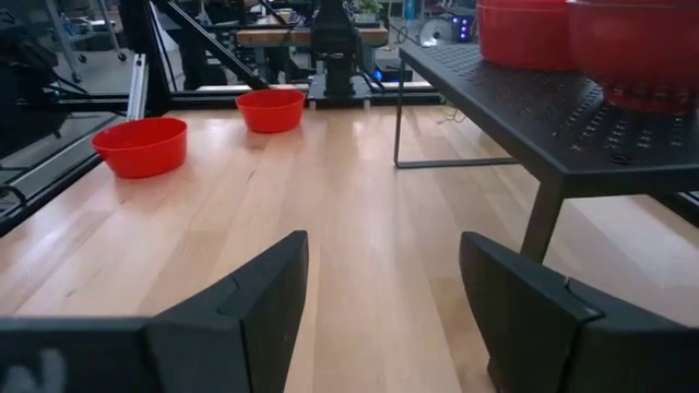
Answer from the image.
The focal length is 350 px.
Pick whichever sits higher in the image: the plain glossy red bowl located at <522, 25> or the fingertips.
the plain glossy red bowl located at <522, 25>
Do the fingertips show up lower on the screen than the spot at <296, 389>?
no
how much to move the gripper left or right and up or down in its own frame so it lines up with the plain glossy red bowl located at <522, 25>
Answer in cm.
13.4 cm to the right and 8.7 cm up
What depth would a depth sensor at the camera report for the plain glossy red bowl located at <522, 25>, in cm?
29.0 cm
